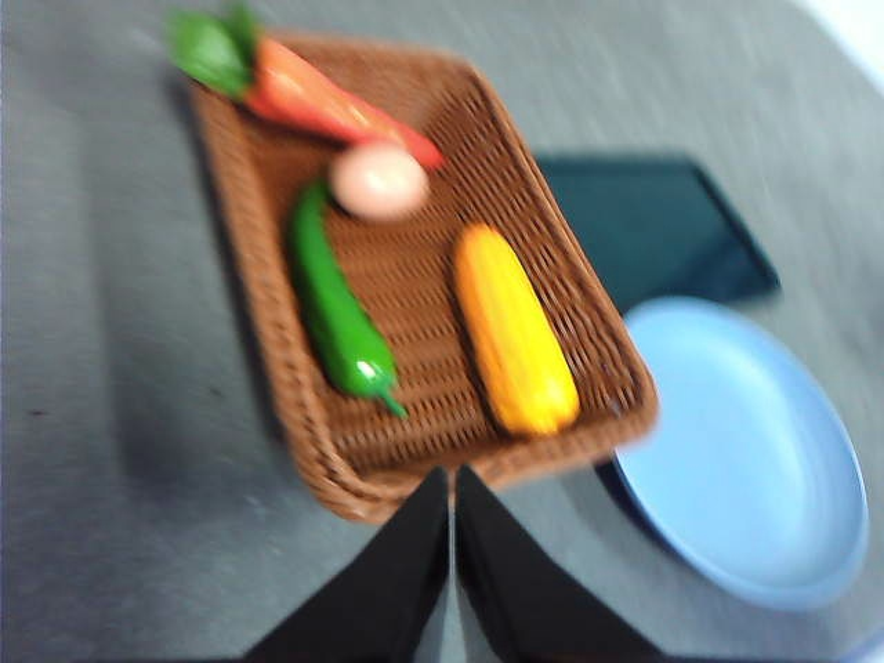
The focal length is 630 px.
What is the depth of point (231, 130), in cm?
32.8
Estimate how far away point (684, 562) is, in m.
0.366
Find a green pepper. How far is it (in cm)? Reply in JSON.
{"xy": [354, 352], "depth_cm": 30.8}
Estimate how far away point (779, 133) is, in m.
0.710
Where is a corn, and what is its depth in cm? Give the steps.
Pixel: (522, 366)
Edge pixels: (472, 342), (545, 318)
Size in the image = sqrt((545 - 472)^2 + (342 - 318)^2) = 77 px
Physical size: about 4.4 cm
Depth = focal length * physical size / size in the image = 630 * 4.4 / 77 = 36.0 cm
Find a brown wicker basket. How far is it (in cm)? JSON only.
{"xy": [361, 456], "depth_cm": 31.6}
